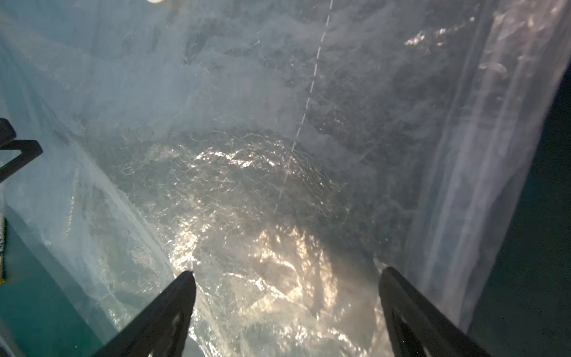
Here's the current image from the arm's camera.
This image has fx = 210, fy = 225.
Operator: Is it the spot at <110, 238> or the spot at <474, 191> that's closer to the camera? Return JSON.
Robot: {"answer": "spot at <474, 191>"}
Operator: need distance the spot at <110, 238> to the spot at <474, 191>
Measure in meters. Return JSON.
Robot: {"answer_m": 0.282}
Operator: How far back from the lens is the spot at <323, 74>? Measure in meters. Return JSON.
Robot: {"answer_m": 0.115}
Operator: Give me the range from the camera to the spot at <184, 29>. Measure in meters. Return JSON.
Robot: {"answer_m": 0.156}
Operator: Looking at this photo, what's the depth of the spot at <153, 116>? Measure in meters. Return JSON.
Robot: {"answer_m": 0.174}
